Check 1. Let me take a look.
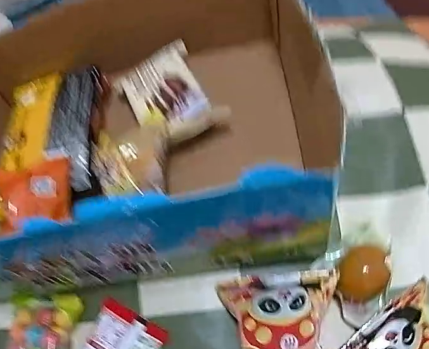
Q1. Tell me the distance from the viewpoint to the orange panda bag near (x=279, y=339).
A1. 9.5 inches.

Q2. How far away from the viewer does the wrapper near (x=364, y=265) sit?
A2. 9.9 inches.

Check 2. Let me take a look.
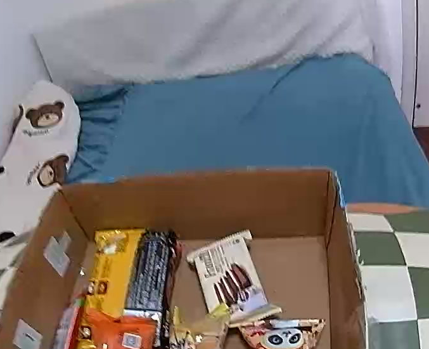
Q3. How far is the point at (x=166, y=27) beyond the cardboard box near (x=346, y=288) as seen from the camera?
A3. 53.0 inches.

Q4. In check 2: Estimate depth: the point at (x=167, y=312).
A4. 15.8 inches.

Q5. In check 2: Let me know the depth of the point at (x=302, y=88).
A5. 57.6 inches.

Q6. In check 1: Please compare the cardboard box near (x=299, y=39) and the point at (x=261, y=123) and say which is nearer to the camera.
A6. The cardboard box near (x=299, y=39).

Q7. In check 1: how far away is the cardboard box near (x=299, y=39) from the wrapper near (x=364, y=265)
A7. 7.0 inches.

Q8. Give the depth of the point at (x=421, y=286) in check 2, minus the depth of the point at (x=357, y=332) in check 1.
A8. 5.9 inches.

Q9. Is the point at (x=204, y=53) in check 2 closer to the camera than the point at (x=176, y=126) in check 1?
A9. No.

